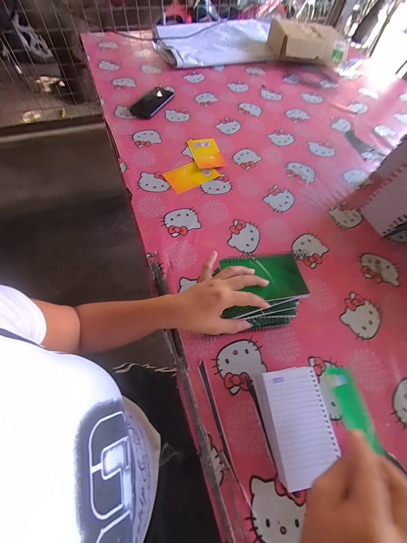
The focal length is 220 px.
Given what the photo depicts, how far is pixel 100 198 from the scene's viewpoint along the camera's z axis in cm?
164.8

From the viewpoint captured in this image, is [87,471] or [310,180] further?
[310,180]

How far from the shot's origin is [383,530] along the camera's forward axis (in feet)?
0.510

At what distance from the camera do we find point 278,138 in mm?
668

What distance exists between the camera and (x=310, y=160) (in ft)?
2.067

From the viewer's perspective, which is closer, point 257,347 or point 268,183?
point 257,347

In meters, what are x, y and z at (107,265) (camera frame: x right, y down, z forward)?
(-0.702, -0.047, 1.590)

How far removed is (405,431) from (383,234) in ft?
1.288

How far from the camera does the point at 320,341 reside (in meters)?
0.395

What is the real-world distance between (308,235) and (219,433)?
427 mm

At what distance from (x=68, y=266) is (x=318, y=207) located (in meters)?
1.657

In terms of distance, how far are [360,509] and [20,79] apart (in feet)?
6.048

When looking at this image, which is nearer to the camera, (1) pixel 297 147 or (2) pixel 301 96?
(1) pixel 297 147

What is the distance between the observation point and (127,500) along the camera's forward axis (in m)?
0.190

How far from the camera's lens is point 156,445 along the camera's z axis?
352 millimetres

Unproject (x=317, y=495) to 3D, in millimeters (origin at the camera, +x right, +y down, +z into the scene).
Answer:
(102, 200, 194)

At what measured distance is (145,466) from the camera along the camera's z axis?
0.276 m

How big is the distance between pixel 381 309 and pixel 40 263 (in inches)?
73.82

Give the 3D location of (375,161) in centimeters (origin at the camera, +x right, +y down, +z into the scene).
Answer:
(51.1, -32.6, 64.4)

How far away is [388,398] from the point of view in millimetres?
356

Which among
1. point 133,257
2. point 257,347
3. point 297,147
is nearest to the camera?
point 257,347

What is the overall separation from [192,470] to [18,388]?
0.416 metres

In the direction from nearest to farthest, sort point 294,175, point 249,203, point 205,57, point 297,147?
point 249,203 → point 294,175 → point 297,147 → point 205,57
